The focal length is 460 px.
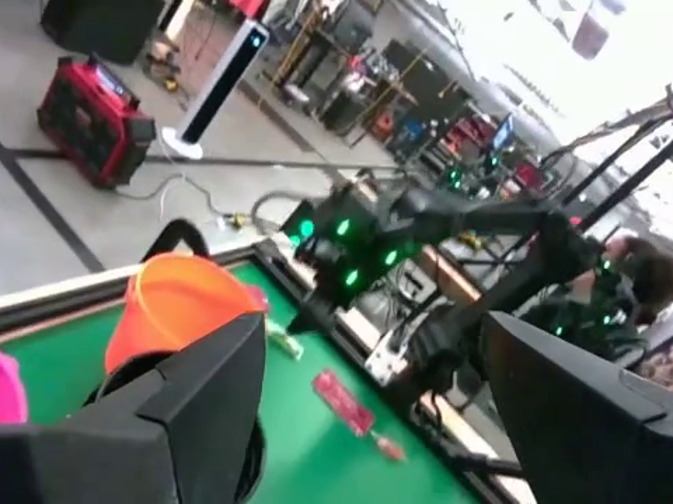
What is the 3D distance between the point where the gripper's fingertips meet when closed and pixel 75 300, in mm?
506

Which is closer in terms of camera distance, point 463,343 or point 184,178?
point 463,343

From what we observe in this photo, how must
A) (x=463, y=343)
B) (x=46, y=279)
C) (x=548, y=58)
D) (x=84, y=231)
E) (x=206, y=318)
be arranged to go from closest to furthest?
(x=206, y=318) → (x=463, y=343) → (x=46, y=279) → (x=84, y=231) → (x=548, y=58)

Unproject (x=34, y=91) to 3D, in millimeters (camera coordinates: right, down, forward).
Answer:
(-1614, -858, 2414)

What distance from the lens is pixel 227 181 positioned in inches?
122.85

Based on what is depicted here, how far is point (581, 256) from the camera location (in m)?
0.635

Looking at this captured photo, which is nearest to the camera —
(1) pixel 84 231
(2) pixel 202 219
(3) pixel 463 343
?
(3) pixel 463 343

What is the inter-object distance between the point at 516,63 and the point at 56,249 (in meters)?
4.506

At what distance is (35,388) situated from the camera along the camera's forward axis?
42.0 centimetres

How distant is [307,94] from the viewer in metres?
5.178

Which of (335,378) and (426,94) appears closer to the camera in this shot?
(335,378)

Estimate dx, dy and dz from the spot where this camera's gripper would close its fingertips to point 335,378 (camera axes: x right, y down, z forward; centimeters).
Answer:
(-1.1, 18.5, 62.2)

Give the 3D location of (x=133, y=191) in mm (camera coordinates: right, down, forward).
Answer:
(-1041, -314, 2334)

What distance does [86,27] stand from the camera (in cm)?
298.4

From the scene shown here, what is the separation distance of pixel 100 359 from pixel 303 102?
5.061 metres

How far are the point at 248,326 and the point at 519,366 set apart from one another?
5.4 centimetres

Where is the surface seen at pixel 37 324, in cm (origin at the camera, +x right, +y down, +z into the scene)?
(-31.1, 7.5, 46.8)

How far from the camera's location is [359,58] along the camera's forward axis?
499.7cm

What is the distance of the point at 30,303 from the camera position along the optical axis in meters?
0.469

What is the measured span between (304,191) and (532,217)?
3422mm

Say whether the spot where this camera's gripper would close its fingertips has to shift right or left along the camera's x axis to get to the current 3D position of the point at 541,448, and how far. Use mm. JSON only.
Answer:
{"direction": "right", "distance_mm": 26}

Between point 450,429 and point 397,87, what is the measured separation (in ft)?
15.421

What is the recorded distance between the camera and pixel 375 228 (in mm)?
573

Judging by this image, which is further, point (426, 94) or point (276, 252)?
point (426, 94)

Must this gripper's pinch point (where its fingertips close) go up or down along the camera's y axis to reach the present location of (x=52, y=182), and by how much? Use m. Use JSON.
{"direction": "up", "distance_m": 0.325}

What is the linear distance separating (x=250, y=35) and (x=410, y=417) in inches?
105.09

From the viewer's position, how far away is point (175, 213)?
2445 mm
